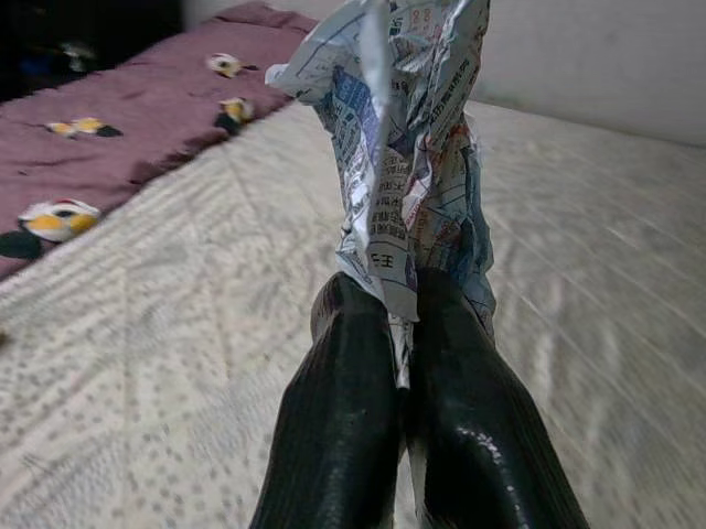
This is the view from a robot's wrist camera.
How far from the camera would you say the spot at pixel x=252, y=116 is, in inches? 39.1 inches.
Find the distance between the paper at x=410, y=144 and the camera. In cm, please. 8.0 centimeters.
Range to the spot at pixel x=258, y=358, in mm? 476 millimeters.
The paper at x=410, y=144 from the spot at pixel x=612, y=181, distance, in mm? 984 millimeters.
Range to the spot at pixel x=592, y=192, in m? 0.858 meters.
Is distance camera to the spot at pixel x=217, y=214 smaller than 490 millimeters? No.
